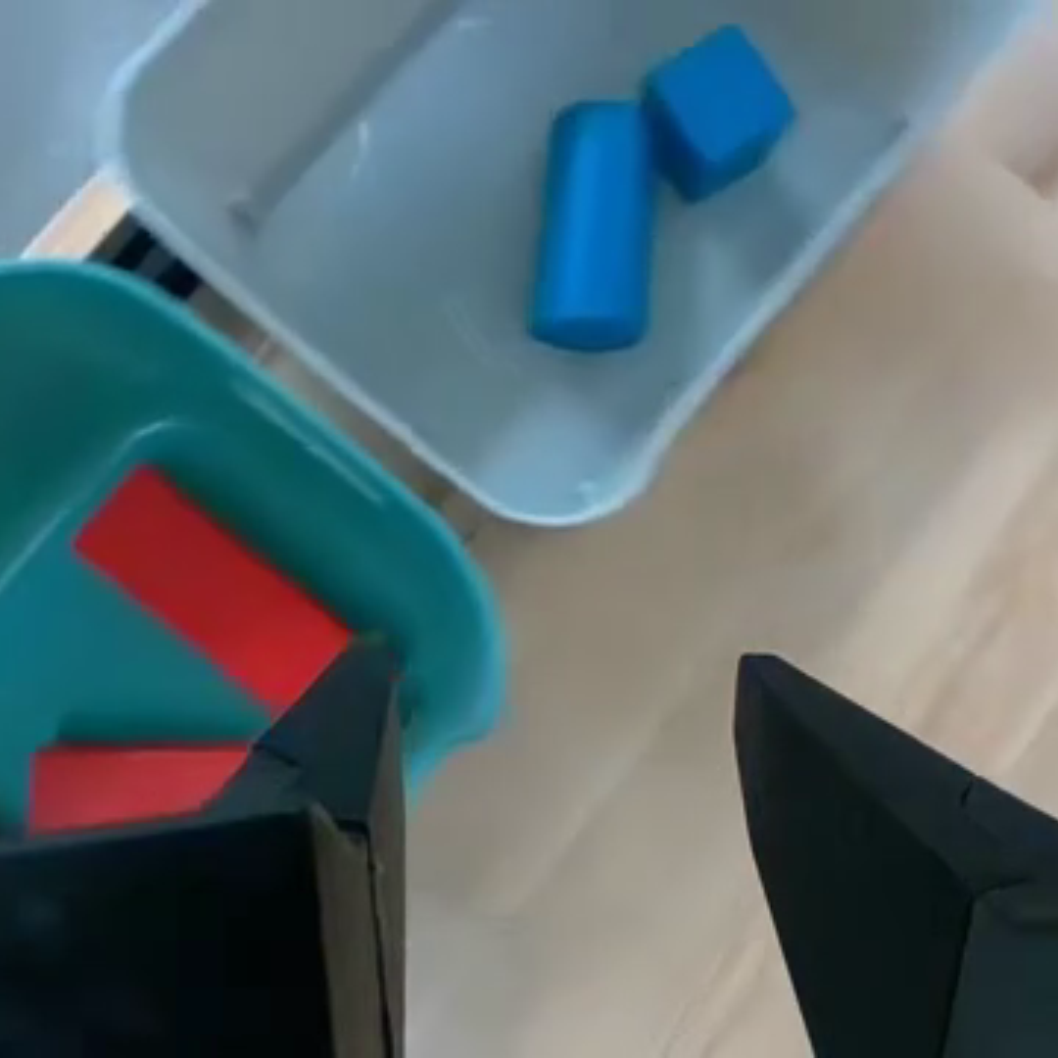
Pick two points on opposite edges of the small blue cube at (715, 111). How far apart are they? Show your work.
Physical size ≈ 3.6 cm
Opposite edges: (656, 151), (771, 74)
Size in pixels = √((771 − 656)² + (151 − 74)²) = 138 px
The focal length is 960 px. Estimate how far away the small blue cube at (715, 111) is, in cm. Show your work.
Distance = focal length × physical size ÷ size in pixels = 960 × 3.6 ÷ 138 = 25.0 cm
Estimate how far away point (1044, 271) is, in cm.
29.0
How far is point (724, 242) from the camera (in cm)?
28.2
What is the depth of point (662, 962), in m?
0.266
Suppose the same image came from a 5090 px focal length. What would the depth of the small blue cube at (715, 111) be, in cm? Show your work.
Distance = focal length × physical size ÷ size in pixels = 5090 × 3.6 ÷ 138 = 132.8 cm
